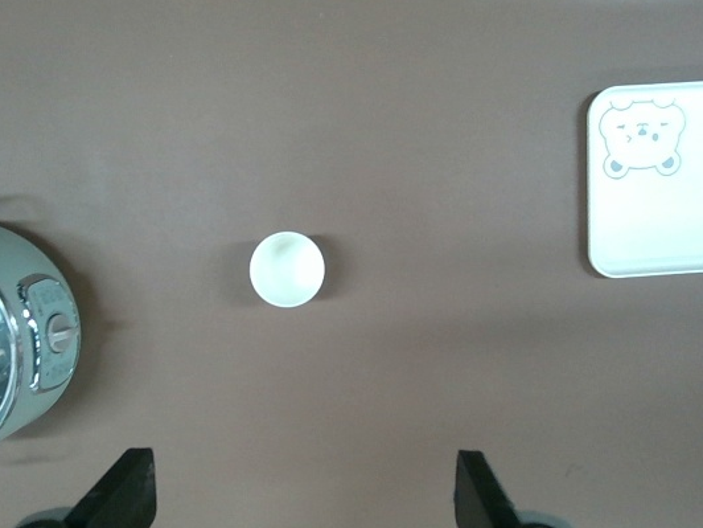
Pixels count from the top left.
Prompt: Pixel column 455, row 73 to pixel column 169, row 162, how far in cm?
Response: 34.4

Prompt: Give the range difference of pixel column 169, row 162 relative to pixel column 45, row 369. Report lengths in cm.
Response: 8.3

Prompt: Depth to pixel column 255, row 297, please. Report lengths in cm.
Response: 60.7

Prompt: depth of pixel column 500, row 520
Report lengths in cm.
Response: 11.3

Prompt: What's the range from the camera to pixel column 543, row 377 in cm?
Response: 63.1

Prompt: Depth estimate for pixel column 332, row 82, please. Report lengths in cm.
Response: 59.2

